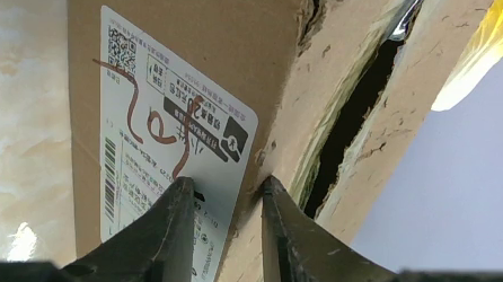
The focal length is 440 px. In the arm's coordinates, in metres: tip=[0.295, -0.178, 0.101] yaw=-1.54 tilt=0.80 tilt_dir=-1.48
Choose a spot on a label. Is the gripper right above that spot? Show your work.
Label: pixel (152, 89)
Going straight down, the gripper lands at: (227, 187)
Error right in the picture ≈ -0.002 m
Error up in the picture ≈ 0.026 m
Picture right, in the arm's axes = (cos(yaw), sin(yaw)) = (cos(-1.54), sin(-1.54)) = (0.031, -1.000)
Picture up, in the arm's axes = (-sin(yaw), cos(yaw)) = (1.000, 0.031)
Move = error right * picture right + error up * picture up = -0.002 * (0.031, -1.000) + 0.026 * (1.000, 0.031) = (0.026, 0.003) m
Goal = tip + move = (0.295, -0.178) + (0.026, 0.003) = (0.321, -0.175) m
Length of the move = sqrt(0.026^2 + 0.003^2) = 0.026 m
Lined up (within 0.02 m)? 0.026 >= 0.02, so no
